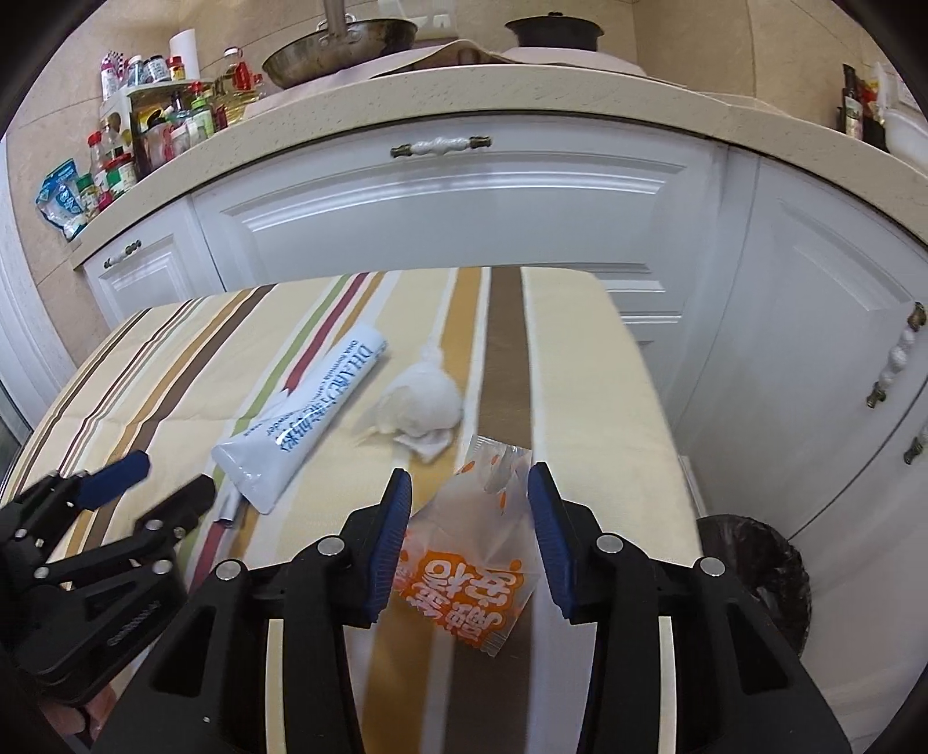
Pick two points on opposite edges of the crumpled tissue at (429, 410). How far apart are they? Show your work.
Actual span ≈ 3.9 cm
Edges: (393, 380), (453, 430)
Span in pixels = sqrt((453 - 393)^2 + (430 - 380)^2) = 78 px
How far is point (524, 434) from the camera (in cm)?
18.4
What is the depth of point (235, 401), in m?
0.22
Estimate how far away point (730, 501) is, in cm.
45.0
